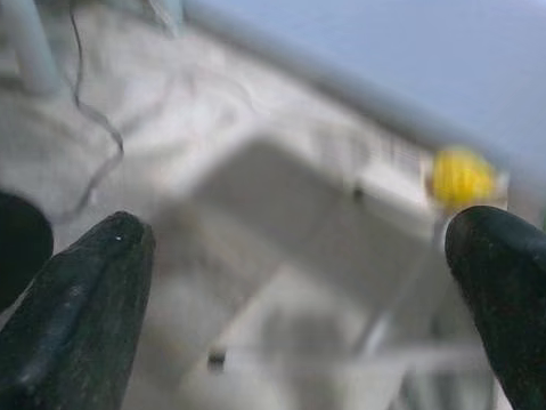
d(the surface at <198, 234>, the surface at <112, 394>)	85 cm.
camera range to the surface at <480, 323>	9 cm.
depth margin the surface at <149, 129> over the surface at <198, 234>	14 cm.
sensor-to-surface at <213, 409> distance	77 cm.
